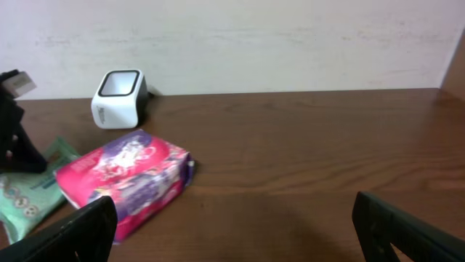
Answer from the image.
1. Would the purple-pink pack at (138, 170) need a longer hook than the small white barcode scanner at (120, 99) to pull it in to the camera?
no
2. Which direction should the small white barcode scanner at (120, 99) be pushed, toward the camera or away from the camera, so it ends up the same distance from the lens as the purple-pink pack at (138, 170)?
toward the camera
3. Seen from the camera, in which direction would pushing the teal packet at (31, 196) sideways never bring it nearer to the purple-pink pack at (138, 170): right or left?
left
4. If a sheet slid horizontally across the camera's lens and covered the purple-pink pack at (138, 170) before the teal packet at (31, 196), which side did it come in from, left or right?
right
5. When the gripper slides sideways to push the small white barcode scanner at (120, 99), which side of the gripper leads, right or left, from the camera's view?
left
